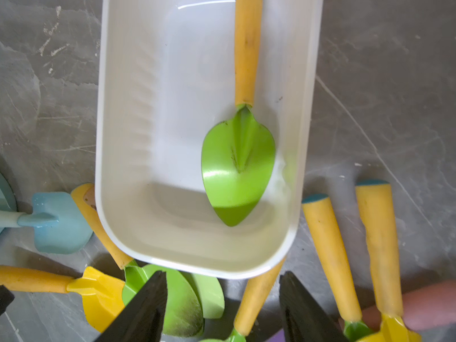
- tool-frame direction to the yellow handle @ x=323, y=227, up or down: down
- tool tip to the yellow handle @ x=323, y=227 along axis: 7.1cm
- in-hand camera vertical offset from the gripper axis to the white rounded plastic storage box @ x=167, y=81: 7.6cm up
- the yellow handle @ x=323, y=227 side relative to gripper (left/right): right
